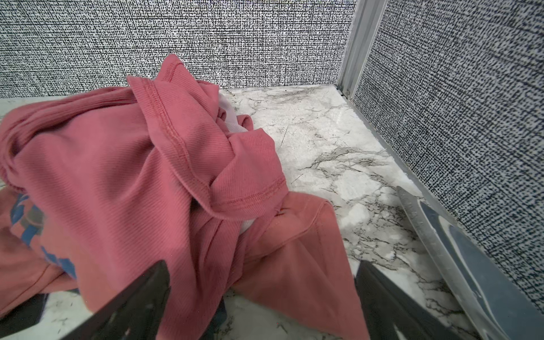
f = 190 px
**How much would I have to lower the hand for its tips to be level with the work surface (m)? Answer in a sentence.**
To bring its tips level with the work surface, the hand must descend 0.079m.

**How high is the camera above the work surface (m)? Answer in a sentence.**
The camera is 0.181m above the work surface.

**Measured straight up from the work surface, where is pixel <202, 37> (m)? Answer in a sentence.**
Measured up from the work surface, pixel <202, 37> is at 0.082m.

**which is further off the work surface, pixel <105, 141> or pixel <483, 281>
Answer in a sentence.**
The one that's higher is pixel <105, 141>.

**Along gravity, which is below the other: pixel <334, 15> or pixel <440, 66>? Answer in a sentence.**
Of pixel <334, 15> and pixel <440, 66>, pixel <440, 66> is lower.

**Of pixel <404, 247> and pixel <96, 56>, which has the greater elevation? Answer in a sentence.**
The one that's higher is pixel <96, 56>.

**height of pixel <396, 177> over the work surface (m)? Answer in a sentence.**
Relative to the work surface, the height of pixel <396, 177> is 0.000m.

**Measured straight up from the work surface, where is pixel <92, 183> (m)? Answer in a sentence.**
Measured up from the work surface, pixel <92, 183> is at 0.100m.

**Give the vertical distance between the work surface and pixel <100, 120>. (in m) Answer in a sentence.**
Relative to the work surface, the height of pixel <100, 120> is 0.107m.

